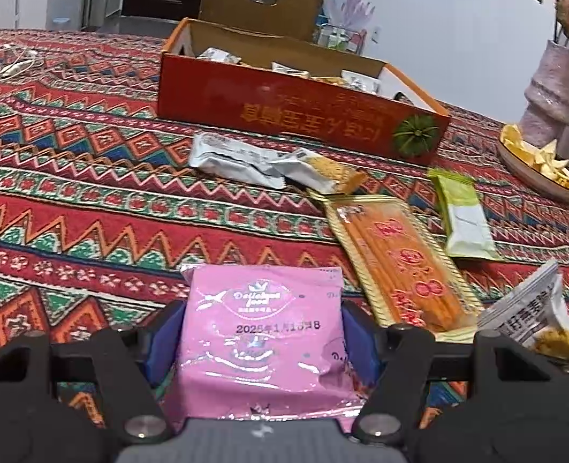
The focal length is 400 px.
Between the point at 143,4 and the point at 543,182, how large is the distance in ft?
15.48

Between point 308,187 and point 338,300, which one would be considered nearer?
point 338,300

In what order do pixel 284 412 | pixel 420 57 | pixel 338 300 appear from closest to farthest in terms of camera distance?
pixel 284 412, pixel 338 300, pixel 420 57

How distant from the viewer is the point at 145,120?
0.37 m

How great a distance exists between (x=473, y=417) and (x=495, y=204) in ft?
1.46

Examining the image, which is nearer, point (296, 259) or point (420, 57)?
point (296, 259)

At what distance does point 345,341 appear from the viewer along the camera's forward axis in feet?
0.43

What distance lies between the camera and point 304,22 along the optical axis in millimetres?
1171

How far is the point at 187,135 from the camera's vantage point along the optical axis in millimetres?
370

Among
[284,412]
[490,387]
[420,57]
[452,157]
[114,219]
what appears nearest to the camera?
[490,387]

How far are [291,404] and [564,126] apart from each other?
0.86 m

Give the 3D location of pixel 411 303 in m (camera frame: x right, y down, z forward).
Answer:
(0.082, 0.046, 0.247)

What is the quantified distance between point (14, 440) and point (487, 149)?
2.332ft

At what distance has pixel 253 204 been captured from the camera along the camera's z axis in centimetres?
30.8

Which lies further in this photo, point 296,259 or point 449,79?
point 449,79

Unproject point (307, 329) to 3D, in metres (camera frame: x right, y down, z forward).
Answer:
(0.008, 0.033, 0.134)

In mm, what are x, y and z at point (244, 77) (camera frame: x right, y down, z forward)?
(-37, -148, 366)

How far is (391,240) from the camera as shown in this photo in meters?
0.29

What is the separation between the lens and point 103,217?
24.9cm

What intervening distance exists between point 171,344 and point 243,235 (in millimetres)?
160

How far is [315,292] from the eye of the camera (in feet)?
0.48

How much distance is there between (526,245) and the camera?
14.88 inches

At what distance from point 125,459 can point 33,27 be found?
3.01 meters
